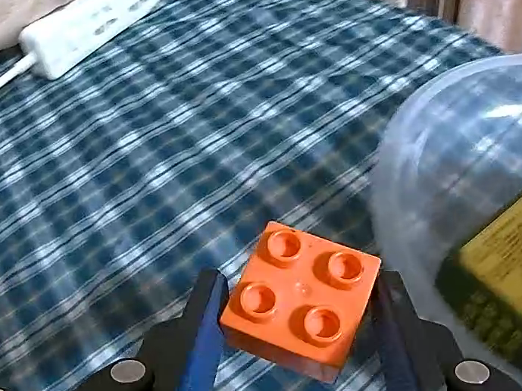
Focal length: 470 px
> Between the white power strip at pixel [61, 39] and the orange brick at pixel [297, 302], which would min() with key set to pixel x return, the white power strip or the orange brick at pixel [297, 302]?
[A] the white power strip [B] the orange brick
A
> Once the photo is flipped top to bottom, which side of the frame holds the white power strip, right or left?
[A] right [B] left
B
> If they were exactly equal in size, which would fill more of the frame: the white power strip or the orange brick at pixel [297, 302]?
[A] the orange brick [B] the white power strip
A
> After mirroring the image left-to-right, which would appear higher, the white power strip or the orange brick at pixel [297, 302]?
[A] the white power strip [B] the orange brick
A
> If a depth map placed the orange brick at pixel [297, 302] at the distance where the white power strip really is, would the mapped distance for the orange brick at pixel [297, 302] be too low or too high?
[A] too low [B] too high
B
